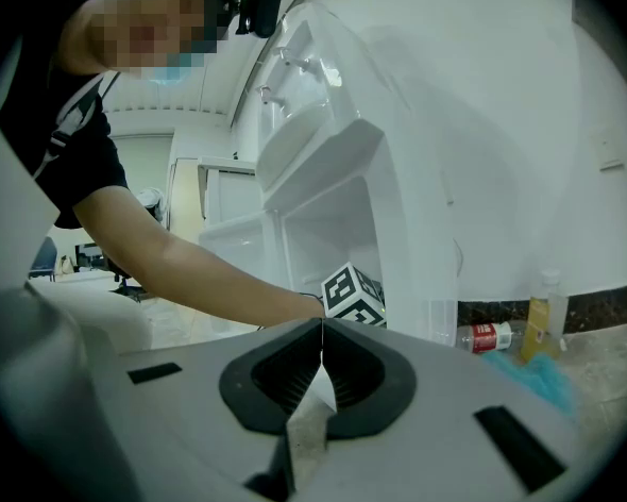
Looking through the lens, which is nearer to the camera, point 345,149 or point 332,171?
point 345,149

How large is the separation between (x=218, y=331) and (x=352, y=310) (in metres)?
0.456

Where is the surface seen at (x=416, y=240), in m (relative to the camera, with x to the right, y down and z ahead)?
(0.094, -0.008, 0.132)

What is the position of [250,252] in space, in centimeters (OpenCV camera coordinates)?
(-17.1, 0.5, 42.0)

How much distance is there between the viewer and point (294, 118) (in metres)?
0.151

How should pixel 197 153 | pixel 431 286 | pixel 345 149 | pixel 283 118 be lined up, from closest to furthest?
pixel 431 286
pixel 345 149
pixel 283 118
pixel 197 153

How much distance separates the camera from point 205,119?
2128 millimetres

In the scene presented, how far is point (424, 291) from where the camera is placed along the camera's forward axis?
132mm

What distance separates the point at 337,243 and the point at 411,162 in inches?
11.01

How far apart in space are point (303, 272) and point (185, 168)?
2854mm

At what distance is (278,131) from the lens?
171mm

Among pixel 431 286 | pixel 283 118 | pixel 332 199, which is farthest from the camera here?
pixel 283 118

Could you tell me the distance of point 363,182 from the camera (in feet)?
0.577

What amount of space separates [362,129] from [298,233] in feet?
0.846

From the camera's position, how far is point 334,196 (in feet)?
0.742

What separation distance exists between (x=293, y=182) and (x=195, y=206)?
2561 mm

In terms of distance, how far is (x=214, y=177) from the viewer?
0.683 m

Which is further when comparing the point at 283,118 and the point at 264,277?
the point at 264,277

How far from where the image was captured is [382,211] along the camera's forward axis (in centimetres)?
15.3

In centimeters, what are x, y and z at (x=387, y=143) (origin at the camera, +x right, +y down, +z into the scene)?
(7.3, -10.7, 13.2)

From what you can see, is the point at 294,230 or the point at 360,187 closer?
the point at 360,187

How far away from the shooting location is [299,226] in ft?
1.169
